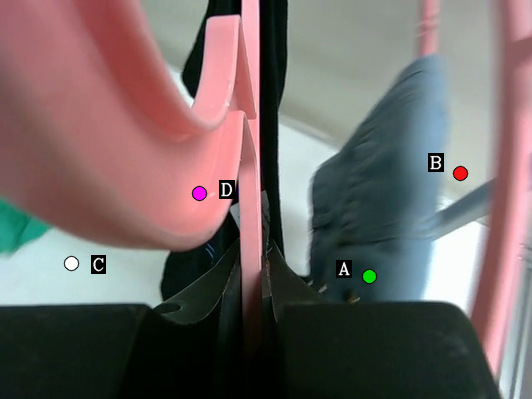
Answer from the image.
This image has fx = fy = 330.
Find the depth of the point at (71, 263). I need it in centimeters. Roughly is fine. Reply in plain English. Looks like 57 centimeters.
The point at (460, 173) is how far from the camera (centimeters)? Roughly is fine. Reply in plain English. 67 centimeters or so.
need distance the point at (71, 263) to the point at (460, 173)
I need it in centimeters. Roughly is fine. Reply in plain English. Close to 77 centimeters.
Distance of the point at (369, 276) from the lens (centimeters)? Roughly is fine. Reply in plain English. It's about 24 centimeters away.
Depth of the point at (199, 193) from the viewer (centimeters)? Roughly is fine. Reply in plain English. The point at (199, 193) sits about 8 centimeters away.
